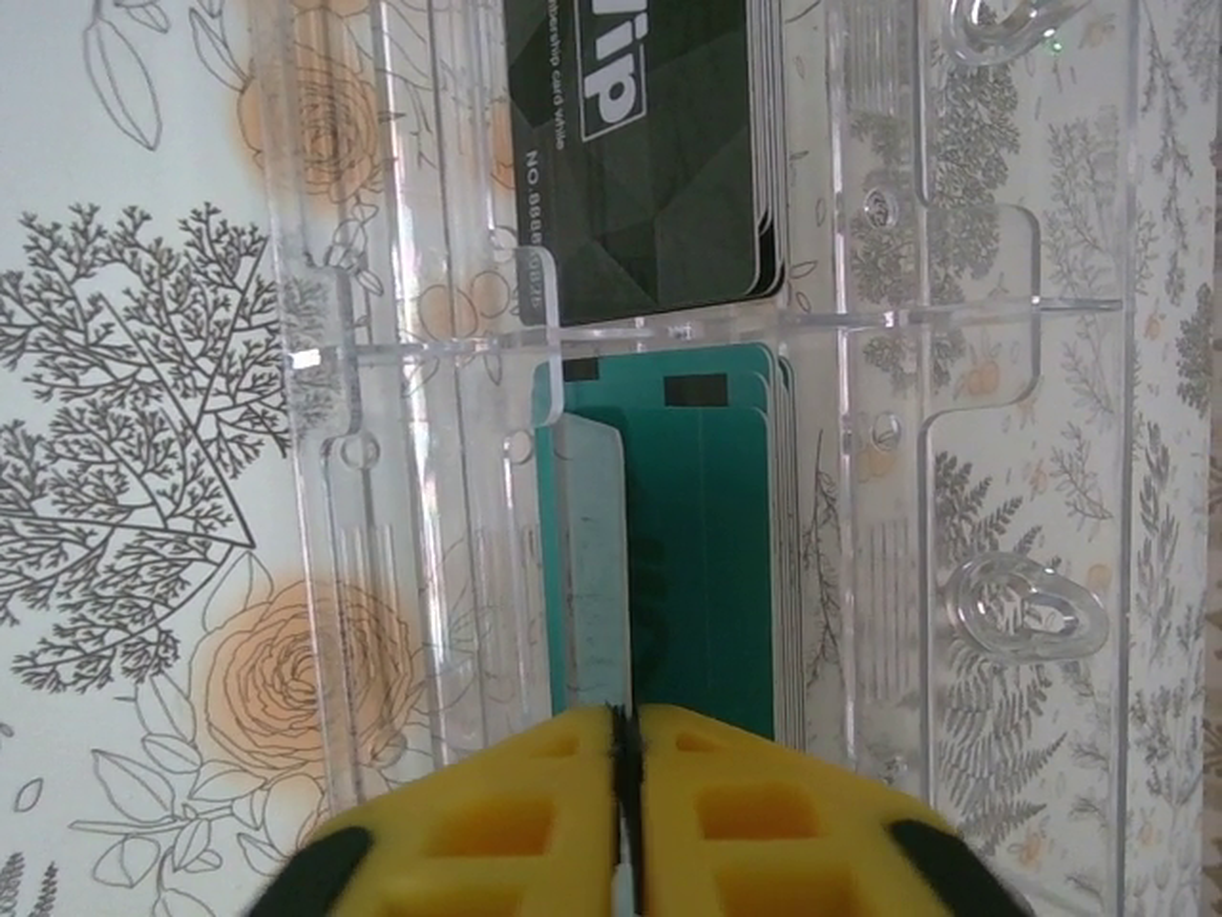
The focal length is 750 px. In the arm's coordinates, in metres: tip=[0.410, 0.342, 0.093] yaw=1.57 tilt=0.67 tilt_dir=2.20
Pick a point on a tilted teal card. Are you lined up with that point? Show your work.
Tilted teal card: pixel (596, 575)
Going straight down, the gripper lands at: (428, 611)
Error right in the image ≈ 0.004 m
Error up in the image ≈ 0.018 m
Image right, in the arm's axes = (cos(yaw), sin(yaw)) = (cos(1.57), sin(1.57)) = (0.001, 1.000)
Image up, in the arm's axes = (-sin(yaw), cos(yaw)) = (-1.000, 0.001)
Move = error right × image right + error up × image up = 0.004 × (0.001, 1.000) + 0.018 × (-1.000, 0.001) = (-0.018, 0.004) m
New position = tip + move = (0.410, 0.342) + (-0.018, 0.004) = (0.392, 0.346) m
Distance to move = √((-0.018)² + 0.004²) = 0.018 m
Lined up (within 0.02 m)? 0.018 < 0.02, so yes
